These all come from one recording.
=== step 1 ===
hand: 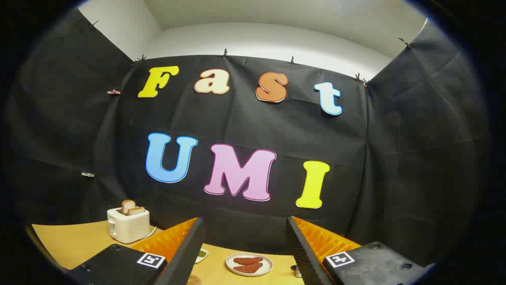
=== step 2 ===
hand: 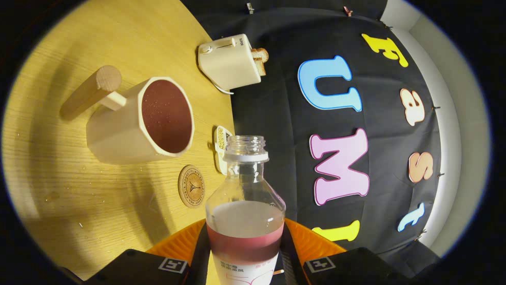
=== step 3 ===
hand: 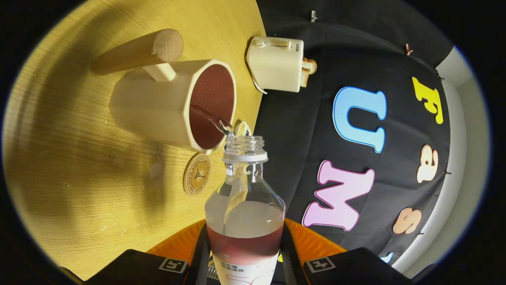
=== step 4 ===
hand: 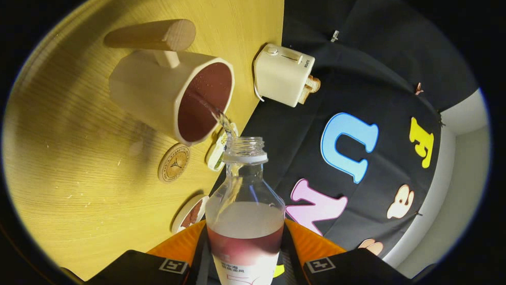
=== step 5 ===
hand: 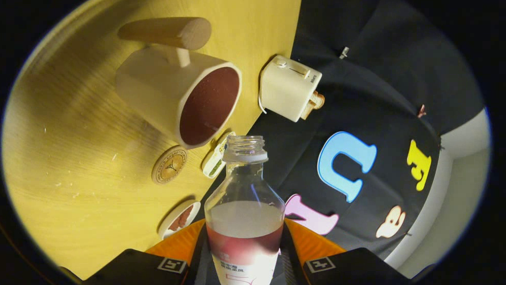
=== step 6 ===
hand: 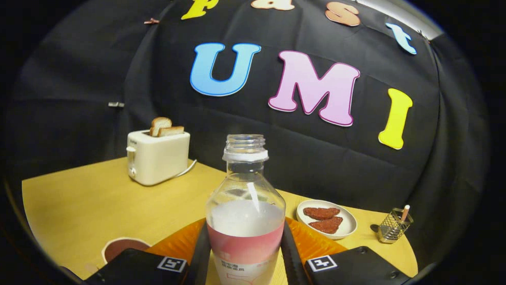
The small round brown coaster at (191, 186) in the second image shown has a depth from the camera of 0.28 m.
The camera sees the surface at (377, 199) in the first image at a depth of 0.72 m.
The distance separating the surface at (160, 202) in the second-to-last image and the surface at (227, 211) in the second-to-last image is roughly 0.28 m.
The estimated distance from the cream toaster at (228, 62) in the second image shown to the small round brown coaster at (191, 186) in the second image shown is 0.37 m.
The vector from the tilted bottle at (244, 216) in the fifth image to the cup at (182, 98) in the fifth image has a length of 0.09 m.
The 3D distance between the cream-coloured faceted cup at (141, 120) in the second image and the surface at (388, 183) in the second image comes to 0.98 m.
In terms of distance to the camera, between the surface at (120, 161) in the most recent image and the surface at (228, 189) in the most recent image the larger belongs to the surface at (120, 161) in the most recent image.
